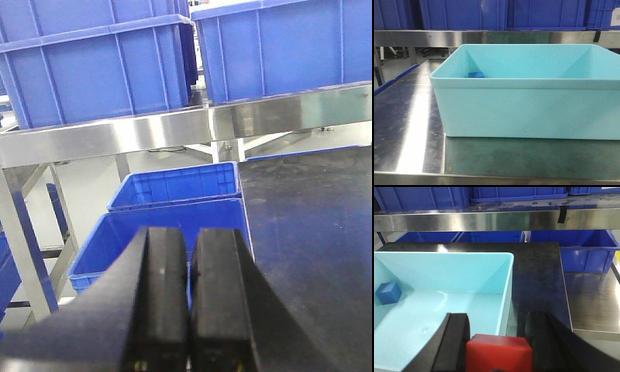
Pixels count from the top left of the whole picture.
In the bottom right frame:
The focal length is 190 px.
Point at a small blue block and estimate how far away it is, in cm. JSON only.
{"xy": [388, 293], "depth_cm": 41.3}
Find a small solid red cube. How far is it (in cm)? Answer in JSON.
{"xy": [499, 354], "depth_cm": 9.2}
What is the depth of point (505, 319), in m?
0.32
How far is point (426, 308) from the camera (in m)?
0.41
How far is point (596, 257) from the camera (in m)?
1.05
